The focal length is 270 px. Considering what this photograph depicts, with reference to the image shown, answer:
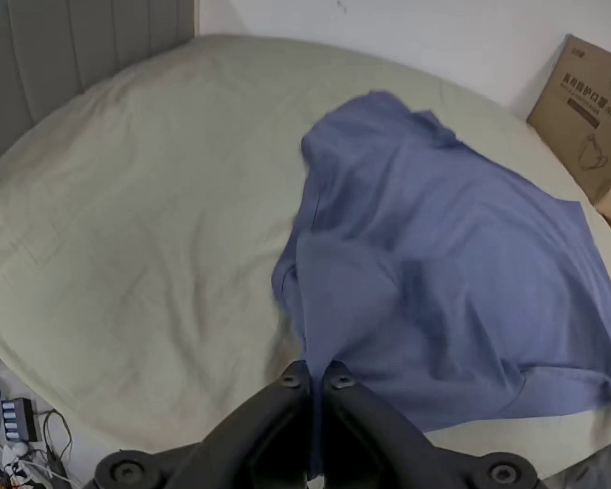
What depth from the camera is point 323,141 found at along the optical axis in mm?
349

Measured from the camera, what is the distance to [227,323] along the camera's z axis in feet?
0.633

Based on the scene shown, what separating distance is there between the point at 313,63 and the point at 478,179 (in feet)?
1.810

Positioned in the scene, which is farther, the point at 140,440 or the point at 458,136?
the point at 458,136

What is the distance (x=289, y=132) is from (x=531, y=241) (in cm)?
37.8

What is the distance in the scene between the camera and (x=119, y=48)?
508 mm

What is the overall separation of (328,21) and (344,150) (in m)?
0.863

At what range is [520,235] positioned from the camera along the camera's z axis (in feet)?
0.933

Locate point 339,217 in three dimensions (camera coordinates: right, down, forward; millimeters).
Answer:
(33, -27, 264)

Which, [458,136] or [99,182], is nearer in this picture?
[99,182]

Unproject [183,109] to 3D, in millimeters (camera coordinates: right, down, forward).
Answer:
(-209, -229, 389)

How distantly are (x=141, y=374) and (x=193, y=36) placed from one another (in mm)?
1216

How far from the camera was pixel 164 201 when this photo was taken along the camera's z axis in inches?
10.24

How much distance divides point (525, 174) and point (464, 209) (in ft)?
1.113

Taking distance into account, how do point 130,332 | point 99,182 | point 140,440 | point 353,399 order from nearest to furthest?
1. point 353,399
2. point 140,440
3. point 130,332
4. point 99,182

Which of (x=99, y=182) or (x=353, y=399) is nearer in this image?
(x=353, y=399)

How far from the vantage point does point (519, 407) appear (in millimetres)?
149

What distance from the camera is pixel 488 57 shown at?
73.1 centimetres

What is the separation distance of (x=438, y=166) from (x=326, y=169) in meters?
0.179

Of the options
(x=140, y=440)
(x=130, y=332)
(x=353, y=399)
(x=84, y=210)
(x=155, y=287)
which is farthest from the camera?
(x=84, y=210)

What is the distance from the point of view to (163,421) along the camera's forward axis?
14.1 centimetres

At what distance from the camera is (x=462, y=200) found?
30.8cm

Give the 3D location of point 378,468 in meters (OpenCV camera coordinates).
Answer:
(0.018, 0.058, 0.051)
